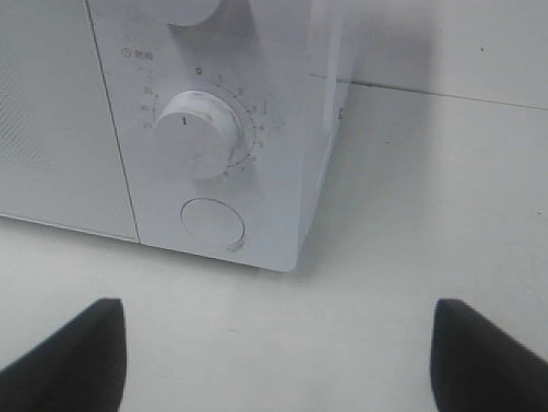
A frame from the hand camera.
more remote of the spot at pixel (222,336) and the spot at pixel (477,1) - the spot at pixel (477,1)
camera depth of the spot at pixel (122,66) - 24.1 centimetres
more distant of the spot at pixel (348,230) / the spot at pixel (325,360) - the spot at pixel (348,230)
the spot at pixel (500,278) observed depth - 33.4 centimetres
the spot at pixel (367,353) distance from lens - 29.1 centimetres
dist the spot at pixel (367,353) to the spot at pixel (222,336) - 7.8 centimetres
